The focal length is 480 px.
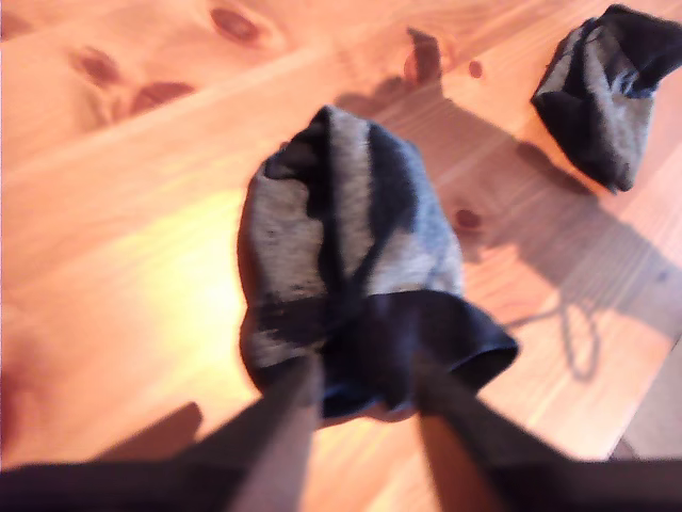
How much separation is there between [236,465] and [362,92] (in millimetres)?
219

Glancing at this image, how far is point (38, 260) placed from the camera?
6.72 inches

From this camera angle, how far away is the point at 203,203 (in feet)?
0.663

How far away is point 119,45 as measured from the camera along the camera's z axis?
0.203 metres

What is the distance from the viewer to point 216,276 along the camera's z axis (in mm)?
197

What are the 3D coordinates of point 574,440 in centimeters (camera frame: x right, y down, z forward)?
(11.9, 9.4, 26.0)

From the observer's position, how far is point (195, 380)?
7.23 inches

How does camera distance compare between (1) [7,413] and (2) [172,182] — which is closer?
(1) [7,413]

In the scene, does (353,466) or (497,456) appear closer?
(497,456)

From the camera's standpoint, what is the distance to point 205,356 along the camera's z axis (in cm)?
18.7

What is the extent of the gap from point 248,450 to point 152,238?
5.13 inches

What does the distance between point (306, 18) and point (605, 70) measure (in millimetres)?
208

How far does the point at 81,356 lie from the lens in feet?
0.555

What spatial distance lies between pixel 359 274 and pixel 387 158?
0.172 ft

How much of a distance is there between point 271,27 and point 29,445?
0.205 metres

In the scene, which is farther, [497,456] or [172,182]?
[172,182]

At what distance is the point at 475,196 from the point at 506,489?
22.1cm

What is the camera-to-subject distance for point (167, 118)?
0.204 metres

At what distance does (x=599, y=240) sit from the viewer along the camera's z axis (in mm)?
312

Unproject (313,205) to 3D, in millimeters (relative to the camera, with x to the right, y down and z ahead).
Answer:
(-17, -26, 205)

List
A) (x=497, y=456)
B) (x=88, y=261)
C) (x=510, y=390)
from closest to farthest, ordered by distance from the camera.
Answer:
(x=497, y=456)
(x=88, y=261)
(x=510, y=390)

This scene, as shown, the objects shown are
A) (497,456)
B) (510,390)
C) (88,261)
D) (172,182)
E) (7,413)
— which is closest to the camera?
(497,456)

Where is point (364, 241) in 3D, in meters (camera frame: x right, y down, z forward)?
(0.005, -0.010, 0.192)
